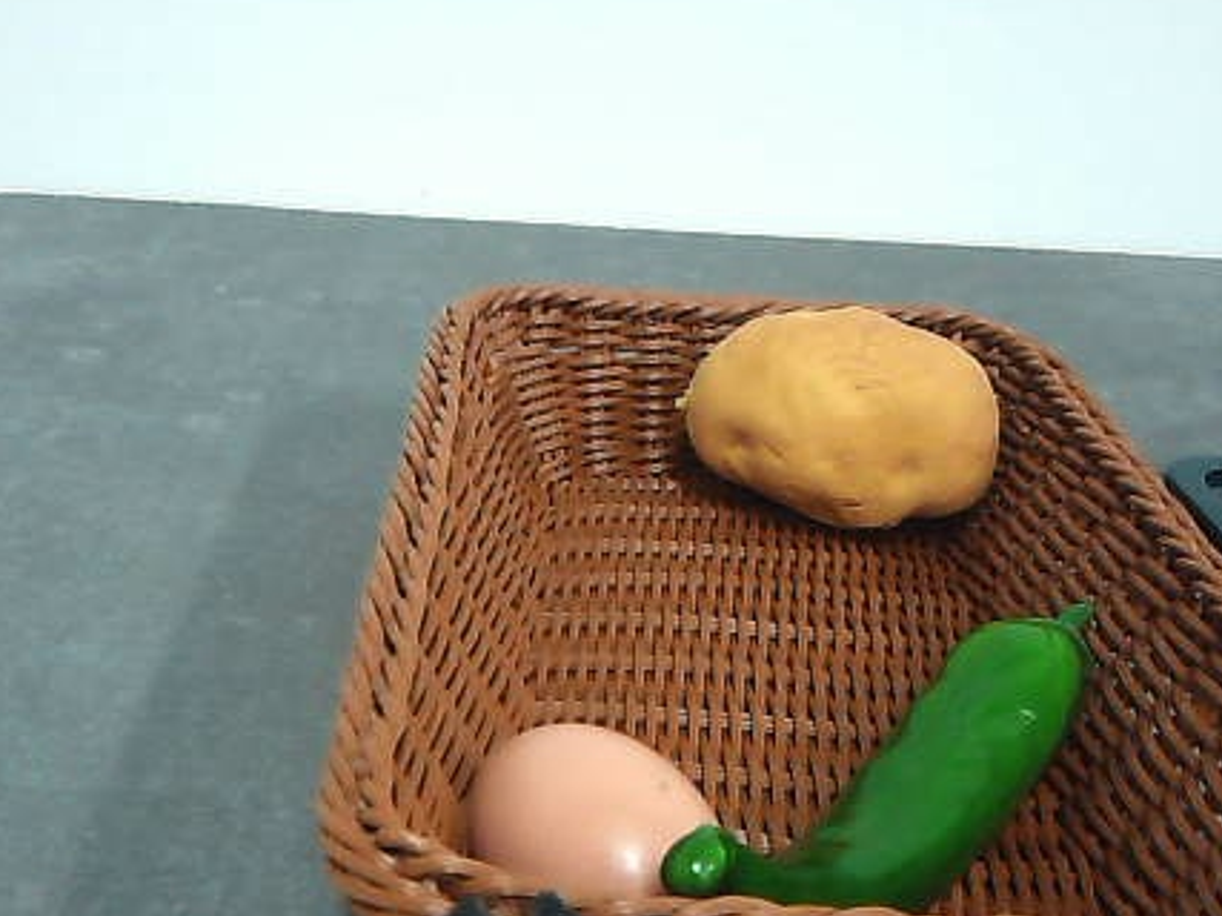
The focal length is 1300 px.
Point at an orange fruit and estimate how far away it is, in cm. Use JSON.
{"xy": [839, 416], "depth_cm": 37.1}
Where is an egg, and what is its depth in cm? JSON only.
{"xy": [585, 808], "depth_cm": 24.1}
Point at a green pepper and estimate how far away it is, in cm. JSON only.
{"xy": [922, 782], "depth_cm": 27.0}
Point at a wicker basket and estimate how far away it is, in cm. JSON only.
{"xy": [433, 562], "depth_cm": 28.4}
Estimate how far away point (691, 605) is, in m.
0.369
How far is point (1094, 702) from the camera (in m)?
0.310
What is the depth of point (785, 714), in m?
0.329
